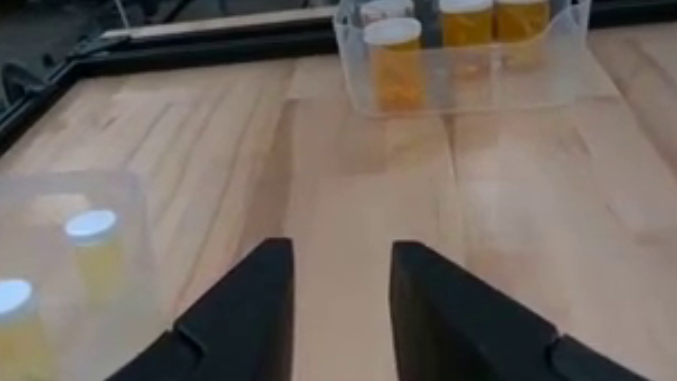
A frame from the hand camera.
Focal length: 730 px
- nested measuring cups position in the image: Not in frame.
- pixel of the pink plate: Not in frame.
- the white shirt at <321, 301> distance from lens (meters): White shirt not visible.
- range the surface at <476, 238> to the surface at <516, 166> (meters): 0.092
